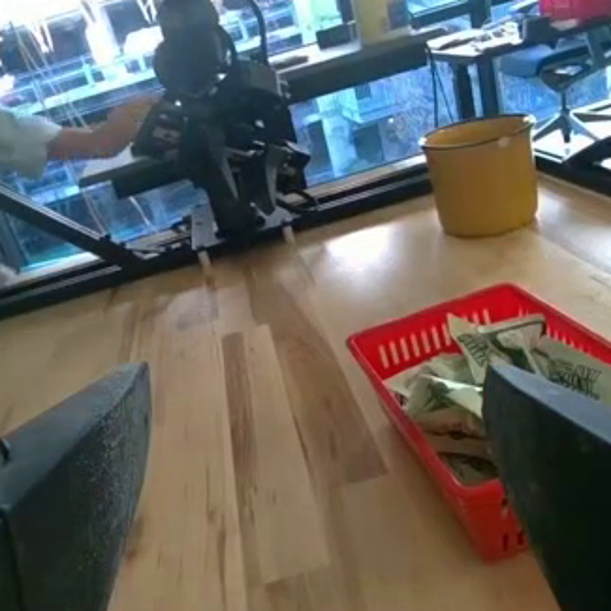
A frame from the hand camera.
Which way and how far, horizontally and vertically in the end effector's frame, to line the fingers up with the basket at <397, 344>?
It's 7.3cm to the right and 11.6cm down in the gripper's frame.
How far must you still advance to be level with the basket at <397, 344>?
The basket at <397, 344> is 25.0cm ahead.
